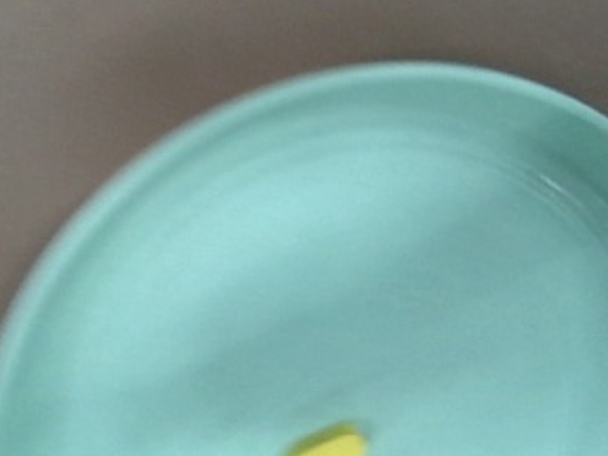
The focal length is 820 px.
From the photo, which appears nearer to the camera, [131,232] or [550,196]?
[131,232]

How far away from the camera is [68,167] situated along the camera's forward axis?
196 mm

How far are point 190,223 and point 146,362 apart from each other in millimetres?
37

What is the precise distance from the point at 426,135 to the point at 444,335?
2.18 inches

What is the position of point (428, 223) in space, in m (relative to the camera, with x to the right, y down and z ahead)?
(0.032, -0.001, 0.210)

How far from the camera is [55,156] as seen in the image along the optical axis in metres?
0.195

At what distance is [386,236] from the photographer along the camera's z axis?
20.9 cm

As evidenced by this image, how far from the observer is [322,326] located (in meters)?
0.211

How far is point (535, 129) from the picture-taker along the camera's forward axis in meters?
0.196

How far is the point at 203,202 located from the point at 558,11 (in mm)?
104

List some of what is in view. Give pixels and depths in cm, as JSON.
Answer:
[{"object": "green plate", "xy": [558, 263], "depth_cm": 21.8}]

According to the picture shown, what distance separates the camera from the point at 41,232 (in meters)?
0.198

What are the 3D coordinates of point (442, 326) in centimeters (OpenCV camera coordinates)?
(3.7, 2.7, 21.8)

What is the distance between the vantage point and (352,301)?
211 millimetres

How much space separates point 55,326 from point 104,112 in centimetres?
5.2

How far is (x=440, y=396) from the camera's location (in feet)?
0.729
